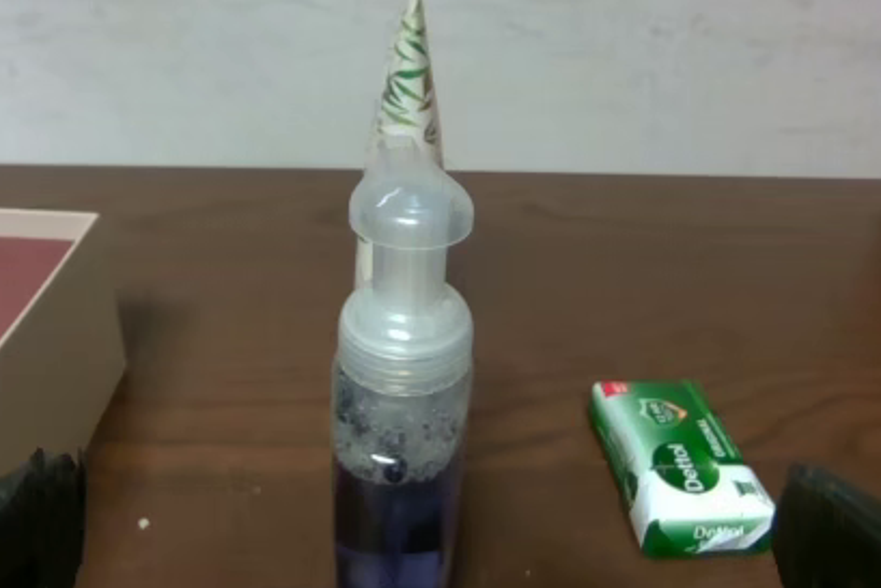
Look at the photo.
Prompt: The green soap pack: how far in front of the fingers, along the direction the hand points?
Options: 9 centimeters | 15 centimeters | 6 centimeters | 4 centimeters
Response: 15 centimeters

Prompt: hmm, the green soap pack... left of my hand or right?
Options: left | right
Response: right

